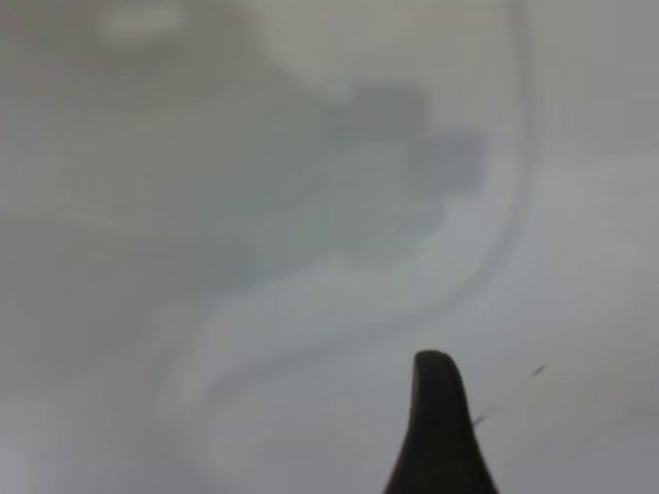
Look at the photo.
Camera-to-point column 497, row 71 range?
Roughly 18.5 cm from the viewpoint.
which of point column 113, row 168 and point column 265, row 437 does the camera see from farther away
The farther one is point column 265, row 437.
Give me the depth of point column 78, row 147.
I'd estimate 15.9 cm.
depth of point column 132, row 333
The camera is 18.9 cm from point column 132, row 333.
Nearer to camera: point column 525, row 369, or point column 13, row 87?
Point column 13, row 87, by the look of it.
